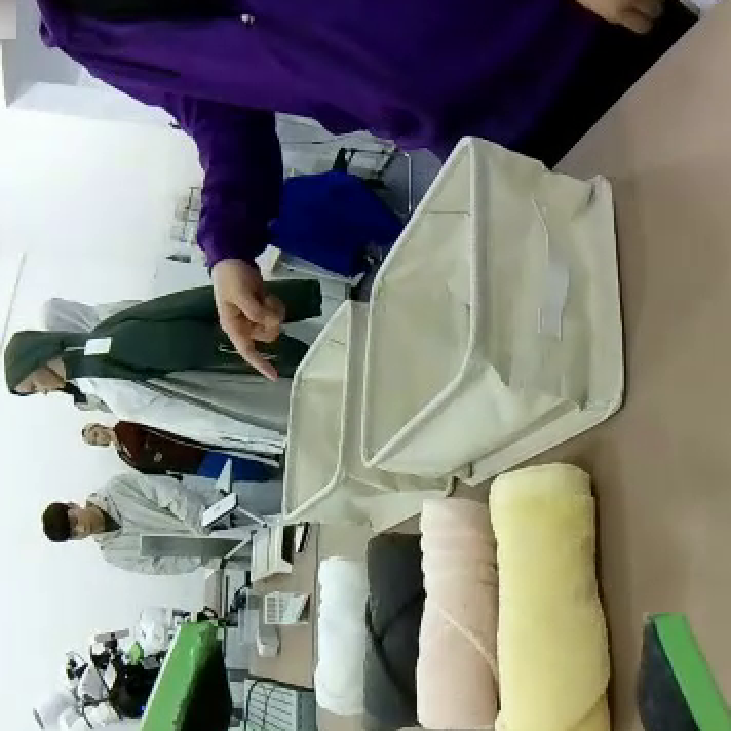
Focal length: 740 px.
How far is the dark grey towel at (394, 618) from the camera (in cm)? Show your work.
Physical size ≈ 21.2 cm
Edge pixels: (391, 730), (397, 535)
Apparent size = sqrt((397 - 391)^2 + (730 - 535)^2) = 195 px
Depth = focal length * physical size / apparent size = 740 * 21.2 / 195 = 80.5 cm
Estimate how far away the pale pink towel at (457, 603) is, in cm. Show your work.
Physical size ≈ 20.8 cm
Edge pixels: (457, 499), (457, 727)
Apparent size = 727 - 499 = 228 px
Depth = focal length * physical size / apparent size = 740 * 20.8 / 228 = 67.5 cm
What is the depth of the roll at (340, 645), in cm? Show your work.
Physical size ≈ 20.7 cm
Edge pixels: (338, 713), (344, 559)
Apparent size = sqrt((344 - 338)^2 + (713 - 559)^2) = 154 px
Depth = focal length * physical size / apparent size = 740 * 20.7 / 154 = 99.5 cm
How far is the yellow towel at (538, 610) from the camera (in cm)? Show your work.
Physical size ≈ 7.3 cm
Edge pixels: (499, 611), (600, 609)
Apparent size = sqrt((600 - 499)^2 + (611 - 609)^2) = 101 px
Depth = focal length * physical size / apparent size = 740 * 7.3 / 101 = 53.5 cm
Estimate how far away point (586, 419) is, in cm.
56.8
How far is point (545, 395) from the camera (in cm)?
52.9
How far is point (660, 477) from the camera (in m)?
0.502
